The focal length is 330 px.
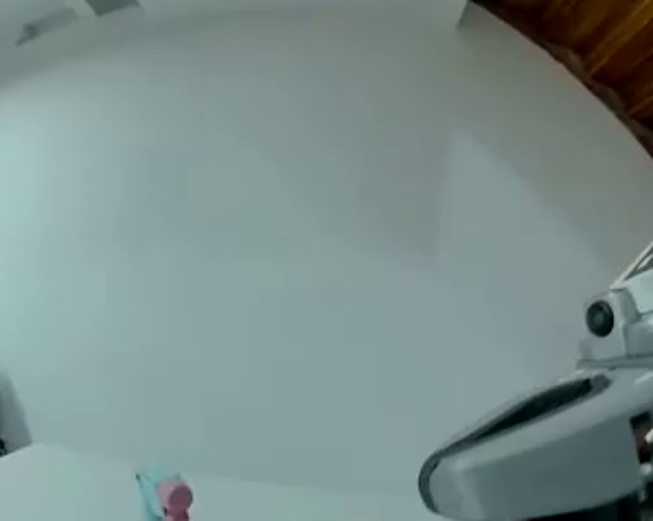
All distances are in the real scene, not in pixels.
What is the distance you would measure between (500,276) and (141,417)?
1542 mm

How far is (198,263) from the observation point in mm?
1221

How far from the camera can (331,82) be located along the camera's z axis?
1390 mm

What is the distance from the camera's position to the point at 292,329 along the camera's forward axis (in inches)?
46.44

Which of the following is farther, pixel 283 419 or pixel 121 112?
pixel 121 112

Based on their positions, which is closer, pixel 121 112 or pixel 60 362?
pixel 60 362

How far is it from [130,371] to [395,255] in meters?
1.125

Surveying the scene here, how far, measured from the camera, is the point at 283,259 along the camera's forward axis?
4.035 feet

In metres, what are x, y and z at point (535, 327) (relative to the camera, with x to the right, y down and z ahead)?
(0.856, 0.226, 1.219)

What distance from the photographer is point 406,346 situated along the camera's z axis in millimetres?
1182

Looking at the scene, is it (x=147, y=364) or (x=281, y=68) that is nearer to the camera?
(x=147, y=364)

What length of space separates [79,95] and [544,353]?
7.813ft

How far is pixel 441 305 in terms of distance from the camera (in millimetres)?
1218

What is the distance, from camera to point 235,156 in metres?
1.310

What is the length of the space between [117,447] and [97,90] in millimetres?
1632

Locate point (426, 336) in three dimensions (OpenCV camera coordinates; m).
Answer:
(0.376, 0.269, 1.193)

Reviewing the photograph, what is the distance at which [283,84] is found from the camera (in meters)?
1.383

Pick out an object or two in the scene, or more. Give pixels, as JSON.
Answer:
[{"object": "spray bottle", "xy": [165, 515]}]
